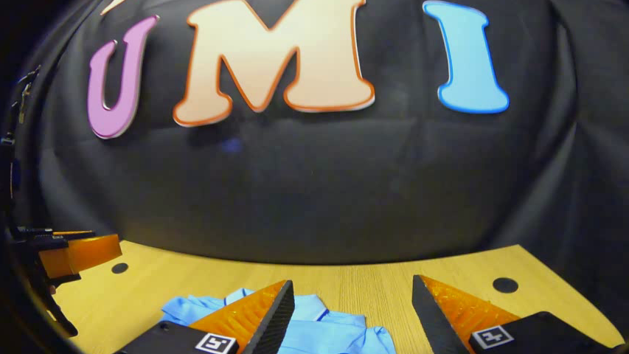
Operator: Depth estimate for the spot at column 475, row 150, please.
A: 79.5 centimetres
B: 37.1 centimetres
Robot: B
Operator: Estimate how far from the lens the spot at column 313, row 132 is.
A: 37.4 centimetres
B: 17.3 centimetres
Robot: A
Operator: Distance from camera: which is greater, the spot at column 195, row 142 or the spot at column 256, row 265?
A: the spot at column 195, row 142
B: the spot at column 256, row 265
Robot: B
